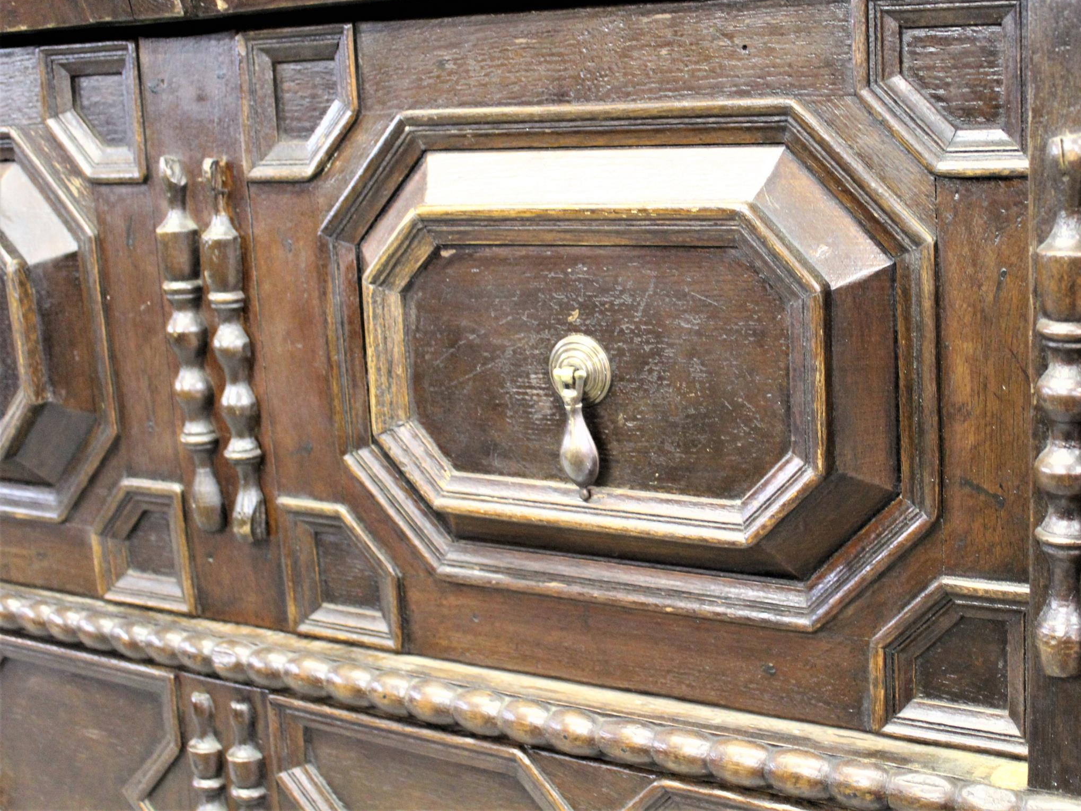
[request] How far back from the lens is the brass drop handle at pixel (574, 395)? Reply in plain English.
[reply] In camera coordinates, the brass drop handle at pixel (574, 395) has a depth of 75.3 centimeters.
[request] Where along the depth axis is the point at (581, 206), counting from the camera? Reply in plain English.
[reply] From where the picture was taken, the point at (581, 206) is about 74.4 centimeters away.
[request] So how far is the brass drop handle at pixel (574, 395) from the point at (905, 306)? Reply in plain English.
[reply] The 3D distance between the brass drop handle at pixel (574, 395) and the point at (905, 306) comes to 12.8 centimeters.
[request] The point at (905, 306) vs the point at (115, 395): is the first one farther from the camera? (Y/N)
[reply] N
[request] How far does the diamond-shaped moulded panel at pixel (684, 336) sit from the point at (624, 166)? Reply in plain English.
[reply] The vector from the point at (624, 166) to the diamond-shaped moulded panel at pixel (684, 336) has a length of 6.5 centimeters.
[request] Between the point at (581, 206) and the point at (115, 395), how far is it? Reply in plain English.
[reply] The vector from the point at (115, 395) to the point at (581, 206) has a length of 25.6 centimeters.
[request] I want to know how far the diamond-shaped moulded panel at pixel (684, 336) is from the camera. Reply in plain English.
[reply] The distance between the lens and the diamond-shaped moulded panel at pixel (684, 336) is 74.2 centimeters.
